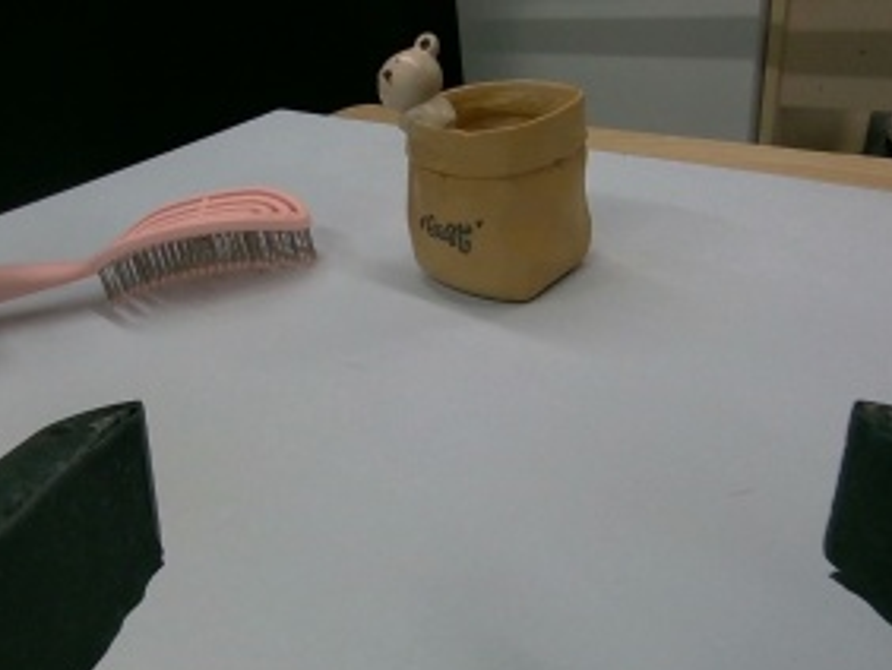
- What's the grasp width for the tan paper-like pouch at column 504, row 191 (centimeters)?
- My estimate is 7.7 cm.
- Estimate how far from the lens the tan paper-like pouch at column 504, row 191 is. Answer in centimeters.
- Roughly 27.4 cm.
